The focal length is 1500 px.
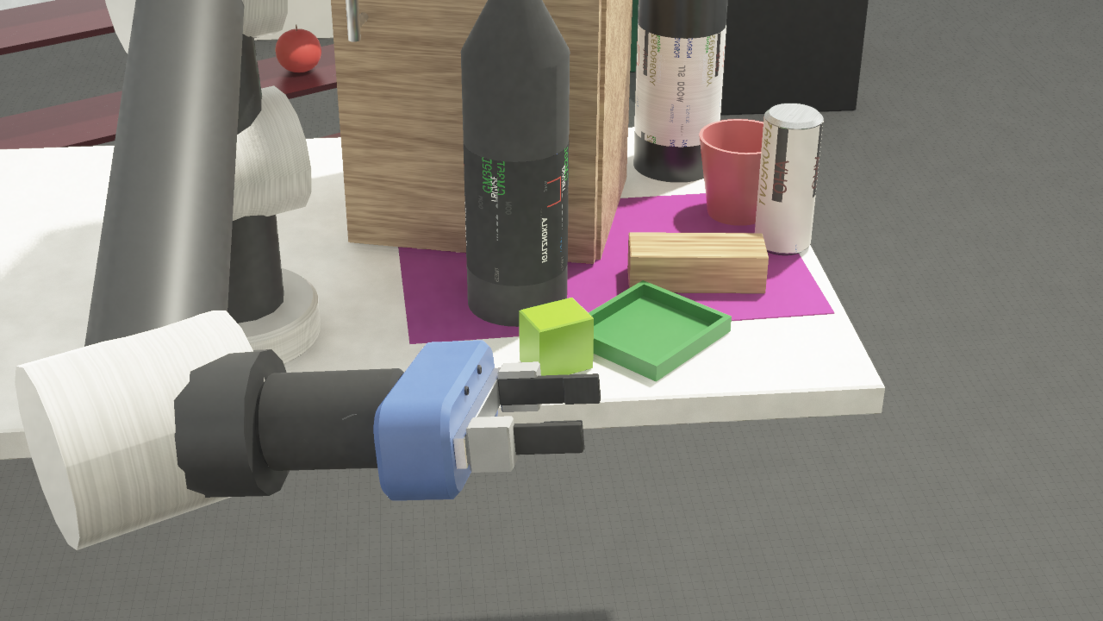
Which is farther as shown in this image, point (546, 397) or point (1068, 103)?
point (1068, 103)

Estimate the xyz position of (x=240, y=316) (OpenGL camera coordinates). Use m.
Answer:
(-0.254, -0.005, -1.223)

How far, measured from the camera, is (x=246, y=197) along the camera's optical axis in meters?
1.165

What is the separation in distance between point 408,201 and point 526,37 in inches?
10.40

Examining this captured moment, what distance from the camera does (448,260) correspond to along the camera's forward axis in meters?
1.389

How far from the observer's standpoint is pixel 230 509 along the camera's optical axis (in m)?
2.083

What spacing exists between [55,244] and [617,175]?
540 millimetres

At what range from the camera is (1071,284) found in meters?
2.645

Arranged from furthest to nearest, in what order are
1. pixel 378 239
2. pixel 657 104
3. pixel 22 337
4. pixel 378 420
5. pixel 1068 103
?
1. pixel 1068 103
2. pixel 657 104
3. pixel 378 239
4. pixel 22 337
5. pixel 378 420

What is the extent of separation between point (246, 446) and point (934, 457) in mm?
1605

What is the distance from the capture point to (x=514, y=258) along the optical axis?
1.253m

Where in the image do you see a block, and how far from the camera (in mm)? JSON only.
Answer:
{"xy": [699, 261], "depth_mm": 1322}

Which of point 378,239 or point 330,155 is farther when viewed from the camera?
point 330,155

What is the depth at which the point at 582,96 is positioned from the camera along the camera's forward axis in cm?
129.8

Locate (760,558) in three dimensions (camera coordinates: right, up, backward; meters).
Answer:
(0.279, -0.330, -1.996)

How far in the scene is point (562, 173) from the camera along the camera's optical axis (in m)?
1.239

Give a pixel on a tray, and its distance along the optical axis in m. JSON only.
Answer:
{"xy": [654, 329], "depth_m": 1.278}

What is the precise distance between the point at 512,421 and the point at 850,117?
267.7 centimetres

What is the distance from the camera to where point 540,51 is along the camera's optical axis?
1.175 metres
